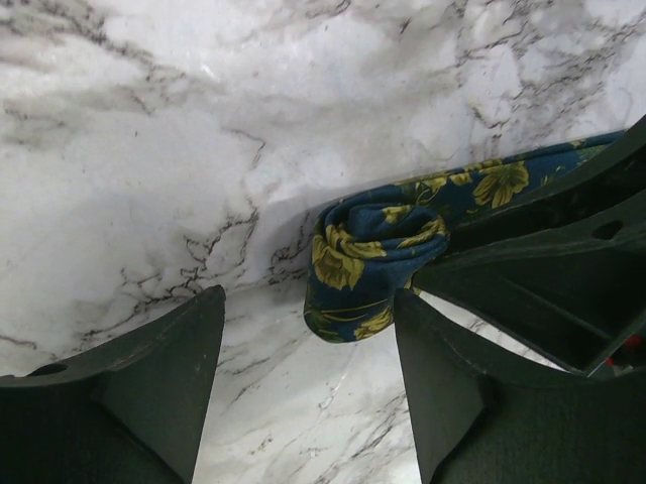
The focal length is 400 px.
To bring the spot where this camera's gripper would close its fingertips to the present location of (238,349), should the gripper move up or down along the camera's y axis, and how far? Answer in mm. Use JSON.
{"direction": "down", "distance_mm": 26}

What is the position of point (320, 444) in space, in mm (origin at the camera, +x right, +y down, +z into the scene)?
(-3, 107, 213)

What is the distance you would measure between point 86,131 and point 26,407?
0.329 feet

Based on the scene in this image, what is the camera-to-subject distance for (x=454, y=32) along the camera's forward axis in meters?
0.19

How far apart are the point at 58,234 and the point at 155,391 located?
0.237ft

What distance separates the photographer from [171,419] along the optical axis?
98mm

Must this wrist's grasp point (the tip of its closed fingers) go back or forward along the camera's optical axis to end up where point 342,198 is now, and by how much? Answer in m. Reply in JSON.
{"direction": "forward", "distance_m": 0.030}

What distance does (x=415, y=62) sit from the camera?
0.18 meters

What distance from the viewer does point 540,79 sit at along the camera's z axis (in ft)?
0.74

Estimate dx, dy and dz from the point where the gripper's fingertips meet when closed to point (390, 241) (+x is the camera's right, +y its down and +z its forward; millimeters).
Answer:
(32, -21, 8)

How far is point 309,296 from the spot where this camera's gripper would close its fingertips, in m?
0.01

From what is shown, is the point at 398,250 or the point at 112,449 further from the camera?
the point at 398,250

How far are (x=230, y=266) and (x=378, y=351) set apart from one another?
0.328 ft

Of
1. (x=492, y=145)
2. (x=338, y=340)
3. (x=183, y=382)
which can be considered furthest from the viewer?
(x=492, y=145)

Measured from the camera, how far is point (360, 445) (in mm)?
230

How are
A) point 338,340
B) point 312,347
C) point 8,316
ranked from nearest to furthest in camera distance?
point 8,316 < point 338,340 < point 312,347

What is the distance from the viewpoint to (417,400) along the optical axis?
11.2cm

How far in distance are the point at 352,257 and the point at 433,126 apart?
0.09 meters

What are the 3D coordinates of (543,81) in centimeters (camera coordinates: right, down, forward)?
(12.6, -9.7, 22.8)

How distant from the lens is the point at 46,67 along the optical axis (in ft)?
0.38

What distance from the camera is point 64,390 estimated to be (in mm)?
59

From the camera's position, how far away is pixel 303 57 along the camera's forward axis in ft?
0.50

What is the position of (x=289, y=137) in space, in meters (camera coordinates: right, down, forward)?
(-0.015, -0.044, 0.159)

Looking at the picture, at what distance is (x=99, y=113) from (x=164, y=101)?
0.067ft

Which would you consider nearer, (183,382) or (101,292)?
(183,382)

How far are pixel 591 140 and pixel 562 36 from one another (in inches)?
2.95
